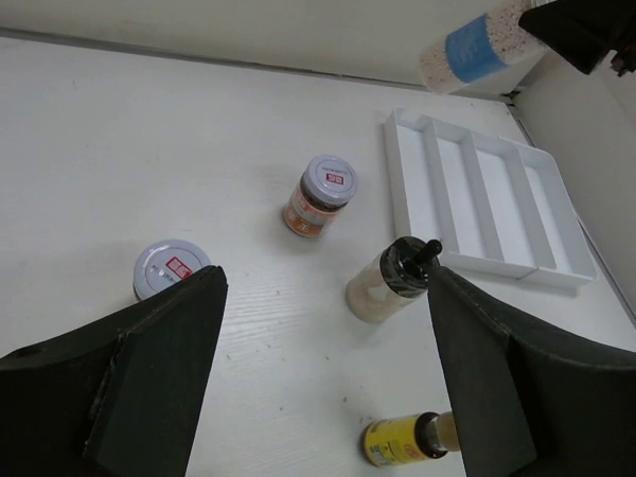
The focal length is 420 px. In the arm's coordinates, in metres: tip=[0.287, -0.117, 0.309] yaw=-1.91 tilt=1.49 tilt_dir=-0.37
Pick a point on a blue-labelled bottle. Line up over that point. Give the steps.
Blue-labelled bottle: pixel (477, 48)
Where the gripper would land: (207, 415)
Error right in the image ≈ 0.168 m
Error up in the image ≈ 0.303 m
Image right, in the arm's axes = (cos(yaw), sin(yaw)) = (cos(-1.91), sin(-1.91)) = (-0.333, -0.943)
Image up, in the arm's axes = (-sin(yaw), cos(yaw)) = (0.943, -0.333)
Move = error right × image right + error up × image up = 0.168 × (-0.333, -0.943) + 0.303 × (0.943, -0.333) = (0.230, -0.259) m
Target = tip + move = (0.287, -0.117) + (0.230, -0.259) = (0.517, -0.376) m
Length of the move = √(0.230² + (-0.259)²) = 0.346 m
Lined up to begin with (within 0.02 m)? 0.346 ≥ 0.02, so no
